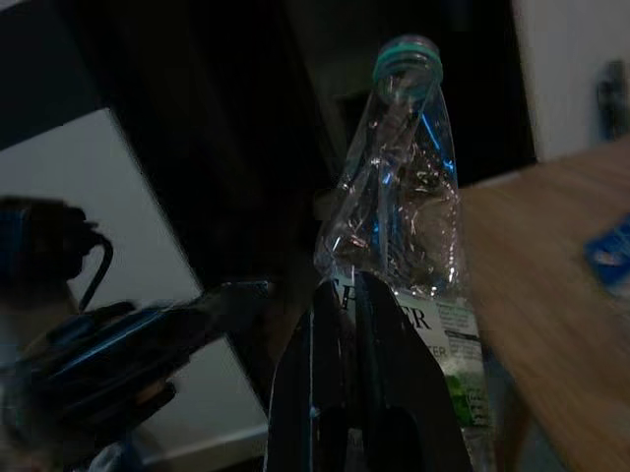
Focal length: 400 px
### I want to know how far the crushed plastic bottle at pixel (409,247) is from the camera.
4.9 in

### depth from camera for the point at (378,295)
3.7 in

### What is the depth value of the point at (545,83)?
32.8 in

